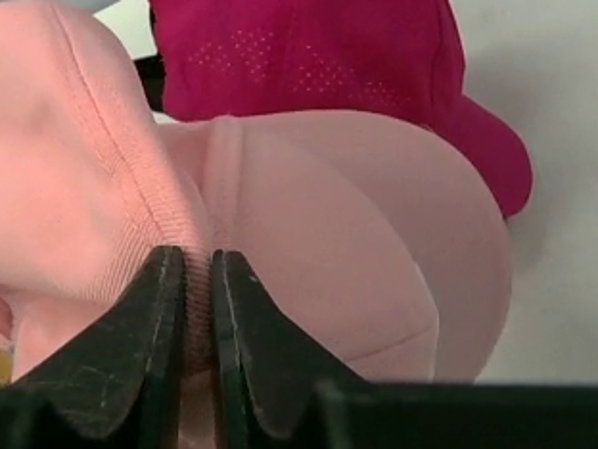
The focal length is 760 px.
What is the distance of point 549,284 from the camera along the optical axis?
0.465m

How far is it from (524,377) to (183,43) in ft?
0.869

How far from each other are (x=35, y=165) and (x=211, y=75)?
193mm

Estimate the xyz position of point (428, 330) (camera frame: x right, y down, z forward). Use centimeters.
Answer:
(3.1, 2.6, 19.5)

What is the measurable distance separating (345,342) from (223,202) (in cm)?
4.4

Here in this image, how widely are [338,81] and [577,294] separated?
0.671 ft

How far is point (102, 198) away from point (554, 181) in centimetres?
39.1

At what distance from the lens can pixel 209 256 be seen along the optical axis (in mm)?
141

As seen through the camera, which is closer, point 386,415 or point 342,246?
point 386,415

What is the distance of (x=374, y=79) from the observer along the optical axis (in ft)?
1.149

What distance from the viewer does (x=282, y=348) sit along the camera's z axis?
9.3 cm

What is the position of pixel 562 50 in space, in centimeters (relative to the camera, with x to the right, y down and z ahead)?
(17.8, -11.9, 53.0)

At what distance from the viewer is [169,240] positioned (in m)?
0.143

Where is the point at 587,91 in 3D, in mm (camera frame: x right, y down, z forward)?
(185, -87, 508)

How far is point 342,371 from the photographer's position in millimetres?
85

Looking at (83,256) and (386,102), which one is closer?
(83,256)

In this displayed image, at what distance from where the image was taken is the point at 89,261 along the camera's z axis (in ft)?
0.505

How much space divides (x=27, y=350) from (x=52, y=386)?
0.335 ft

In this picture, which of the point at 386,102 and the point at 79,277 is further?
the point at 386,102

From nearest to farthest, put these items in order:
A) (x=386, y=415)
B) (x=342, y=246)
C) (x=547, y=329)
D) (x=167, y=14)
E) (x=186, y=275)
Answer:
1. (x=386, y=415)
2. (x=186, y=275)
3. (x=342, y=246)
4. (x=167, y=14)
5. (x=547, y=329)

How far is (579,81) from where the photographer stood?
1.686 ft

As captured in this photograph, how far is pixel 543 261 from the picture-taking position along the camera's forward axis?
18.56 inches

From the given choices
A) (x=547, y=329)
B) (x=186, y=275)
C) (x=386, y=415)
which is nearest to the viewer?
(x=386, y=415)
